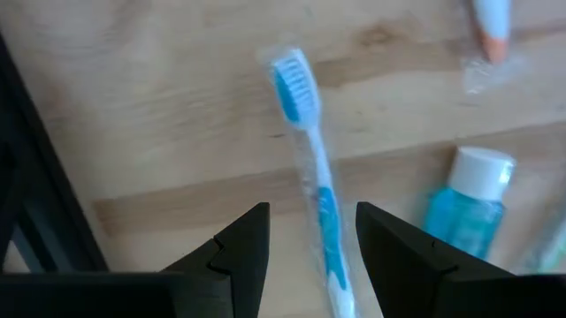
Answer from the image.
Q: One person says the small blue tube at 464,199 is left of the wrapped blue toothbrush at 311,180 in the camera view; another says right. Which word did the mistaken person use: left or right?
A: Left
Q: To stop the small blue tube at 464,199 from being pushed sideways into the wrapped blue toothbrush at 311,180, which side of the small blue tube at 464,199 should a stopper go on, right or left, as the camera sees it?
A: Left
